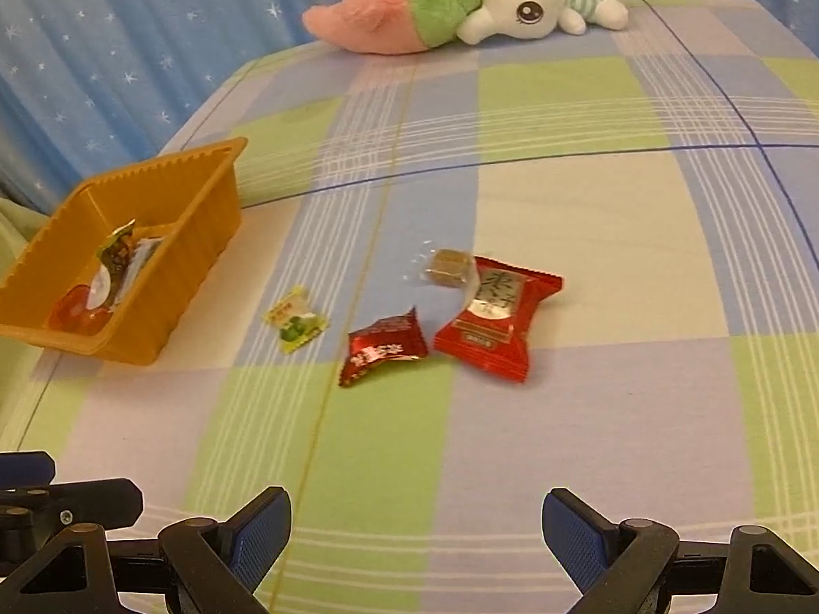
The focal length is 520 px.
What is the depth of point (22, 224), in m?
1.02
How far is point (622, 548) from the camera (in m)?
0.09
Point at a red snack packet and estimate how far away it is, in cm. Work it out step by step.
Location: (486, 334)
Edges: (476, 366), (516, 266)
Size in the image = √((516 − 476)² + (366 − 266)²) = 108 px
Real size ≈ 5.6 cm
Depth = focal length × real size ÷ size in the image = 520 × 5.6 ÷ 108 = 27.0 cm
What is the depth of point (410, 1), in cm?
43.9
